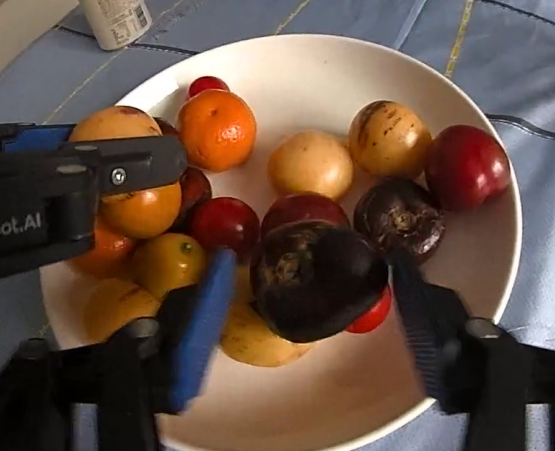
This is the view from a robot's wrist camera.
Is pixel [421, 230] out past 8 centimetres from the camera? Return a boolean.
true

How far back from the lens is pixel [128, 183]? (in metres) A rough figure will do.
~0.11 metres

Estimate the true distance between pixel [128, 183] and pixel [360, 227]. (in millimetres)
~103 millimetres

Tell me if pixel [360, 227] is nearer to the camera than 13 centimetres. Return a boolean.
false

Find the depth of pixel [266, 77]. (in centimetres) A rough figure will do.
~25 centimetres

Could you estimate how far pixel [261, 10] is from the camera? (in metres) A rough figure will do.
~0.33 metres

